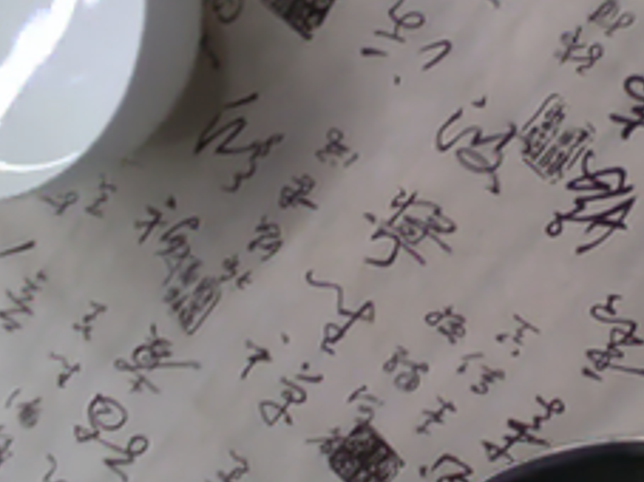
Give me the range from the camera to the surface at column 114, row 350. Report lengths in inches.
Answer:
27 inches
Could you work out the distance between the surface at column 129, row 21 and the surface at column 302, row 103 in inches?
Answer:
4 inches
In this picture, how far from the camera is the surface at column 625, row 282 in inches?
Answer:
21 inches
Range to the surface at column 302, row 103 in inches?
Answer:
24 inches
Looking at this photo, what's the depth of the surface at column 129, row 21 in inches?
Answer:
25 inches
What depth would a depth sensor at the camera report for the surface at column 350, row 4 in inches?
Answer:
24 inches
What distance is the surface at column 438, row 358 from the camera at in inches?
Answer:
23 inches
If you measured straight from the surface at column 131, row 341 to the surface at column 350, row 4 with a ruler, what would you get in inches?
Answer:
8 inches
